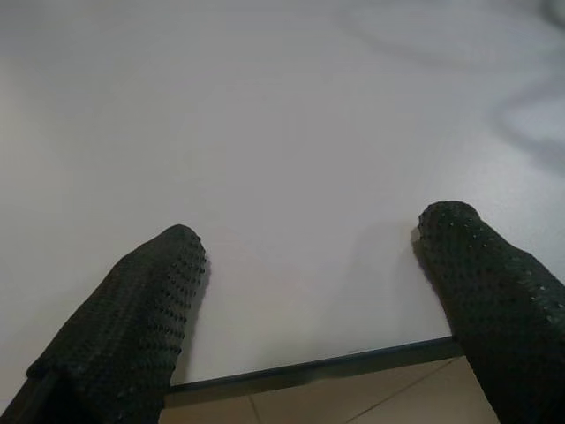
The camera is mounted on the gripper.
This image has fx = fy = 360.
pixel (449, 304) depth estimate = 3.4 inches
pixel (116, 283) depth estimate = 2.7 inches
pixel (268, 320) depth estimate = 3.9 inches
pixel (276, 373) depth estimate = 3.5 inches
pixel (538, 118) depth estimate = 5.3 inches
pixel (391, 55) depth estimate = 6.9 inches
